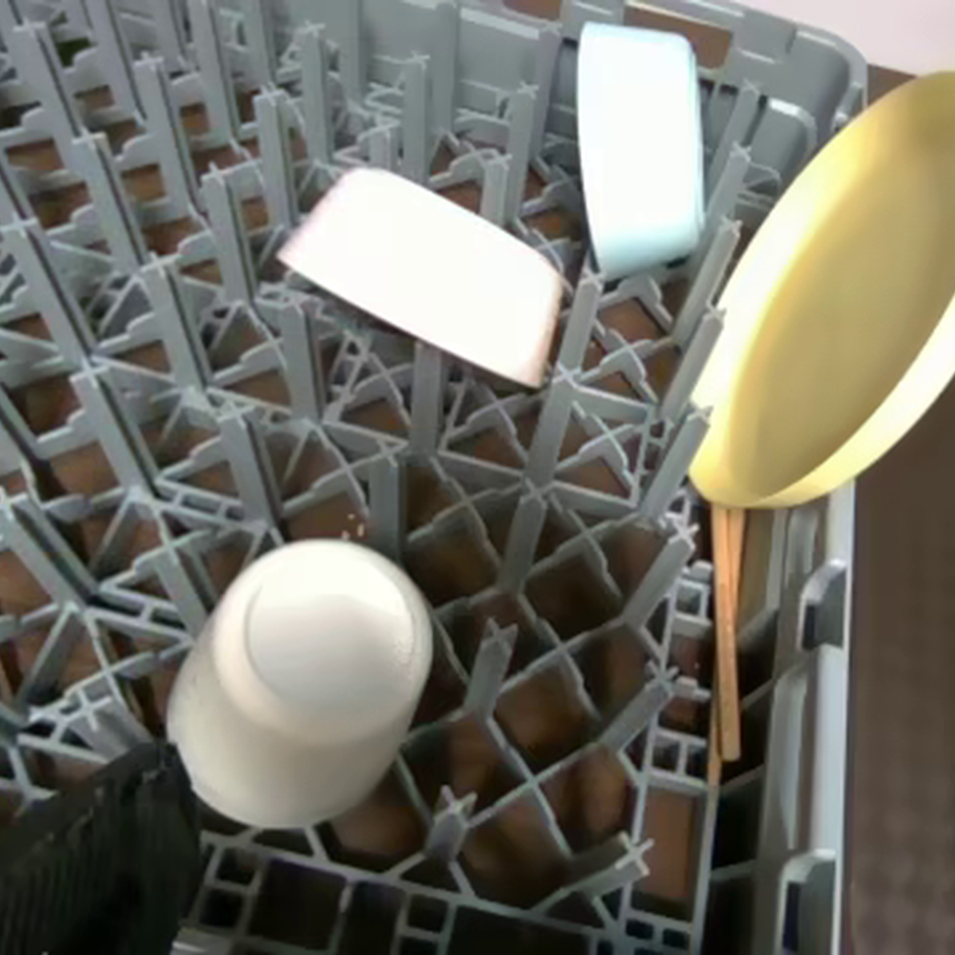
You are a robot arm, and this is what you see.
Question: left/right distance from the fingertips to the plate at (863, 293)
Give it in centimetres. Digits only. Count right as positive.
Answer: +12.3

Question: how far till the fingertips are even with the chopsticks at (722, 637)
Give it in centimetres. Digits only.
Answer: 22.0

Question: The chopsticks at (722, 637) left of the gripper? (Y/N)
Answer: N

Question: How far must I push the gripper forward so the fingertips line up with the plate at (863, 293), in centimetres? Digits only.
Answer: 28.1

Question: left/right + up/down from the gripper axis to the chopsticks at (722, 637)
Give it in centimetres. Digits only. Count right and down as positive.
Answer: +6.5, +14.2

